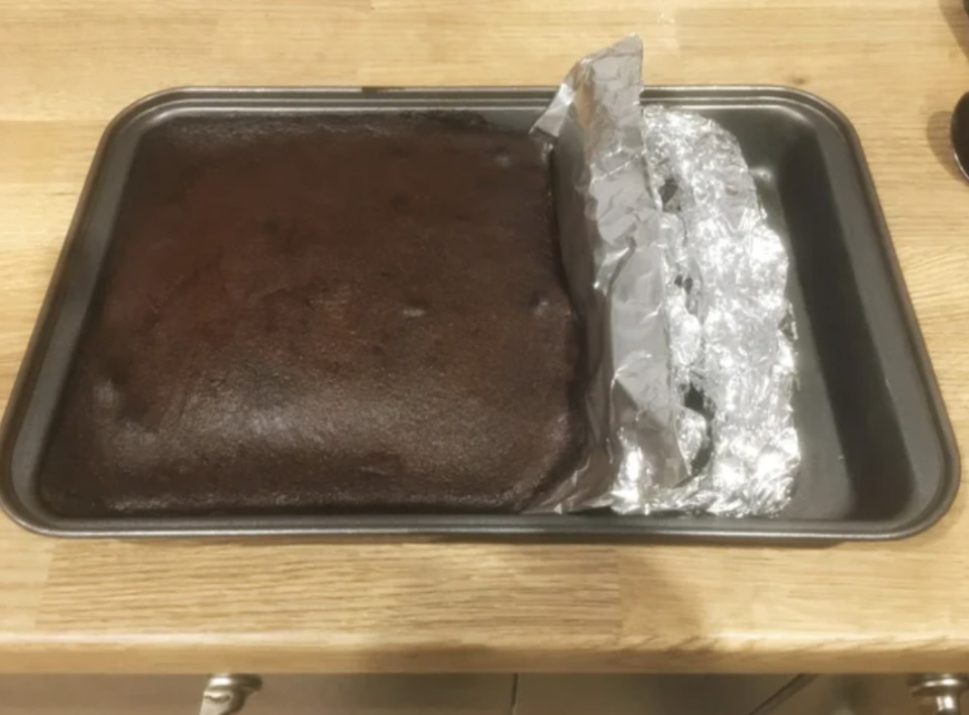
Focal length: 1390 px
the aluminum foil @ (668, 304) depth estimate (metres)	0.597
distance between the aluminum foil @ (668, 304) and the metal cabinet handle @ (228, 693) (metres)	0.243
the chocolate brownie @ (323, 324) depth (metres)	0.605
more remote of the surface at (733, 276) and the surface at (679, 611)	surface at (733, 276)
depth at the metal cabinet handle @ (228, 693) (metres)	0.550
